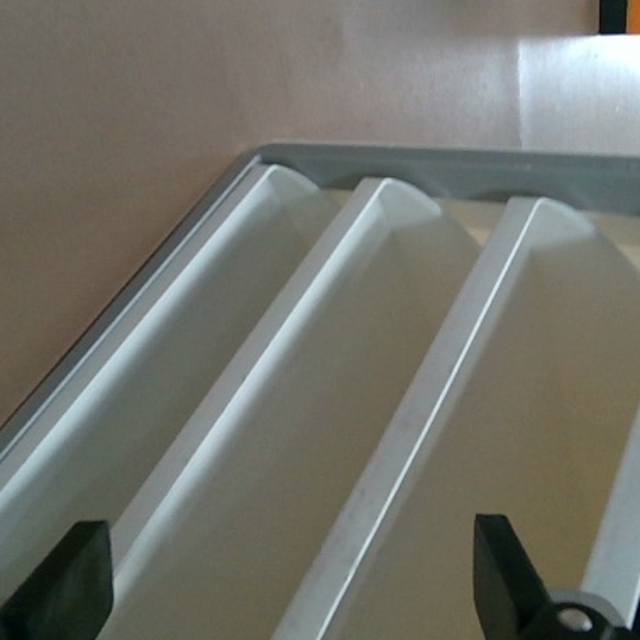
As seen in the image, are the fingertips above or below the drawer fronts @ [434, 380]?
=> Below.
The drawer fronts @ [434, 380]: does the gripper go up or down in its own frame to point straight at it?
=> Up.
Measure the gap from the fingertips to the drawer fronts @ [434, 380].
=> 6.9 centimetres.
